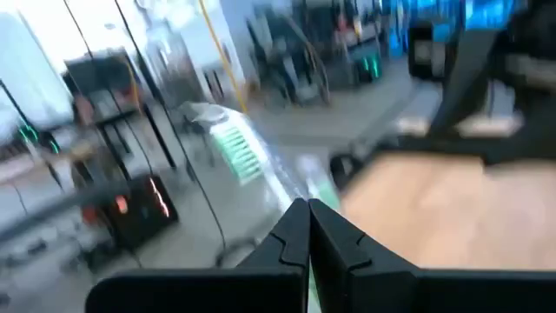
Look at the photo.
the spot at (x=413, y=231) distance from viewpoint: 1.2 ft
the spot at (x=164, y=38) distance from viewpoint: 12.3 ft
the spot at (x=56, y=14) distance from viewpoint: 9.6 ft
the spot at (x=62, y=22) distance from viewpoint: 9.7 ft
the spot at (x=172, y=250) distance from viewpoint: 6.6 ft
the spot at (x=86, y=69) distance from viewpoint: 8.2 ft
